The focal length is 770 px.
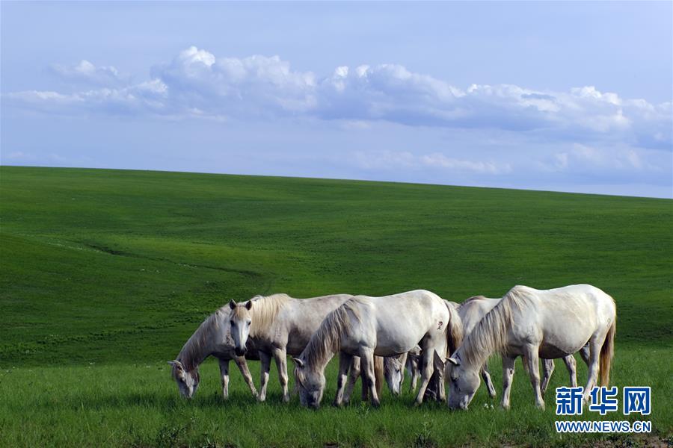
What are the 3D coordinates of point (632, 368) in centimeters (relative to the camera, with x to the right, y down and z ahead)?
(730, 357, 1903)

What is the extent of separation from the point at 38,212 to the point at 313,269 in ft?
111

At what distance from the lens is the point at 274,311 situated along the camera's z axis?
15344mm

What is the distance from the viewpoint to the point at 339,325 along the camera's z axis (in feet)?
45.6

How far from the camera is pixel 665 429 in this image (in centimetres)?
1133

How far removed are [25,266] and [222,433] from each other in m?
35.3

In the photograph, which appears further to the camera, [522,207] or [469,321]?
[522,207]

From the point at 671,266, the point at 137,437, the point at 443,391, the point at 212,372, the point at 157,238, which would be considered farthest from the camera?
the point at 157,238

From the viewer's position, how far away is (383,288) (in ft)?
139

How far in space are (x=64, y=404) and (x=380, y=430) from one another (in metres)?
6.66

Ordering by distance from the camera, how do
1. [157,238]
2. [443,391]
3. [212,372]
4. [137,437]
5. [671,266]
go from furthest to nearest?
1. [157,238]
2. [671,266]
3. [212,372]
4. [443,391]
5. [137,437]

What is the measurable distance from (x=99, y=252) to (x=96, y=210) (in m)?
24.1

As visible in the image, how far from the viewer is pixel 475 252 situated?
176ft

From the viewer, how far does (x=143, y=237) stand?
59188mm

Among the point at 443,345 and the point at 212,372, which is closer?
the point at 443,345

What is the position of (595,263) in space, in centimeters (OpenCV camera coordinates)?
(1644, 254, 4891)

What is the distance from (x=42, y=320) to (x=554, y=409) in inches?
1103

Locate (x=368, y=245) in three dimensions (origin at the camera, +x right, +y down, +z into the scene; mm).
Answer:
(2319, 1555, 56250)

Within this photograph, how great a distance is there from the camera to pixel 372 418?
12164 millimetres

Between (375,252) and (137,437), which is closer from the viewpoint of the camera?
(137,437)

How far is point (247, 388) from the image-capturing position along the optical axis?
57.0 feet

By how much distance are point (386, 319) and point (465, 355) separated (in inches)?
63.1

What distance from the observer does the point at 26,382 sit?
20.5 m
